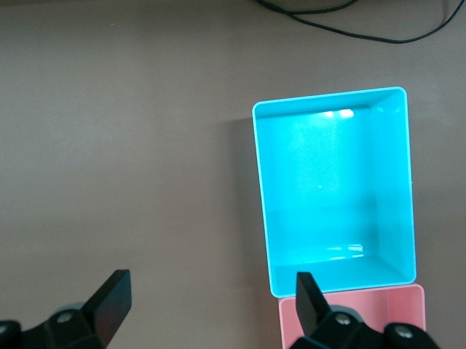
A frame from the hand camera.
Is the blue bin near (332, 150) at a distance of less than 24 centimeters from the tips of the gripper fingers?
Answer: No
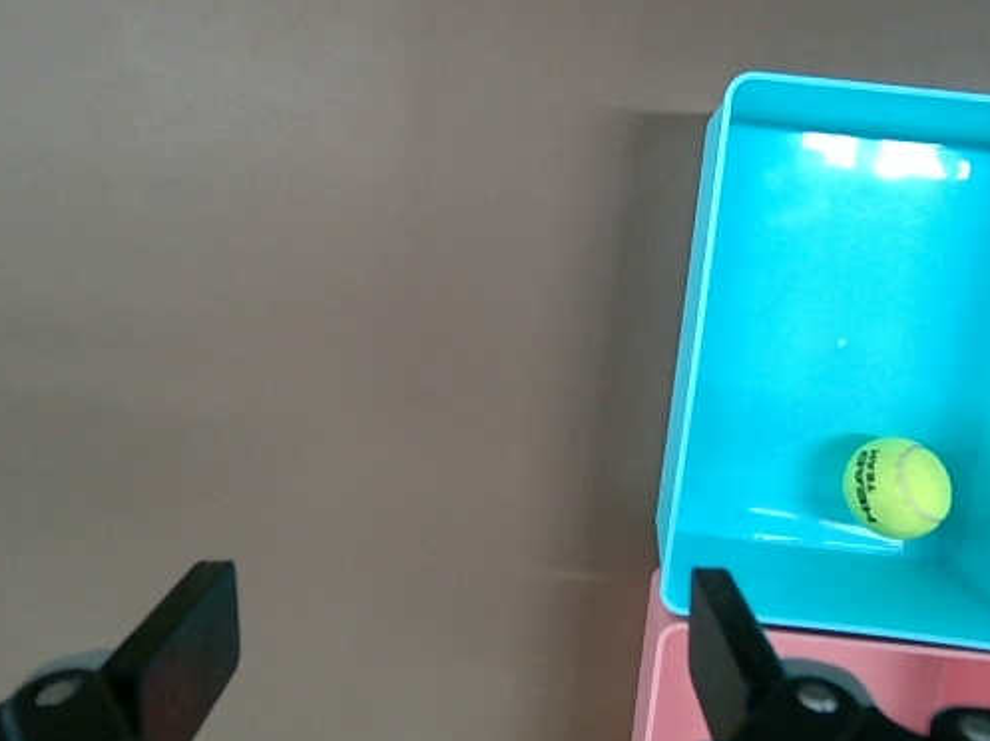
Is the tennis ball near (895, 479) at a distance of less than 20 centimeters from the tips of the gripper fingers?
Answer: No
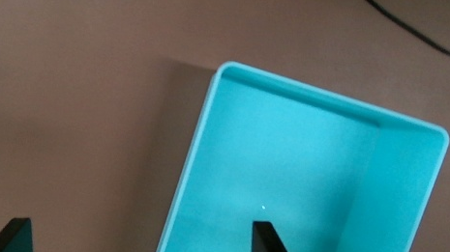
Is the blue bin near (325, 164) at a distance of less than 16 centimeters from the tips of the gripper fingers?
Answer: No
